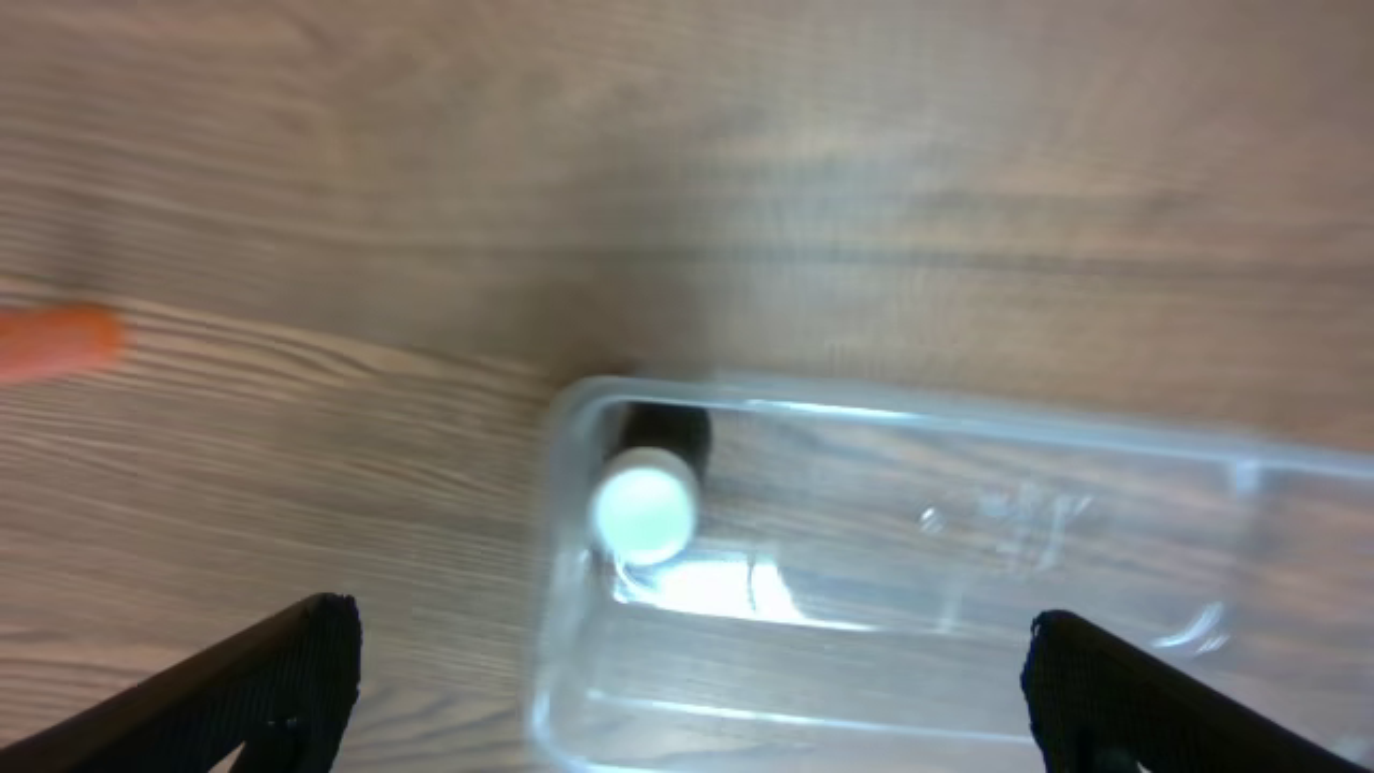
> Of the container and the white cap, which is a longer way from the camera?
the container
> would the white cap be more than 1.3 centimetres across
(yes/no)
yes
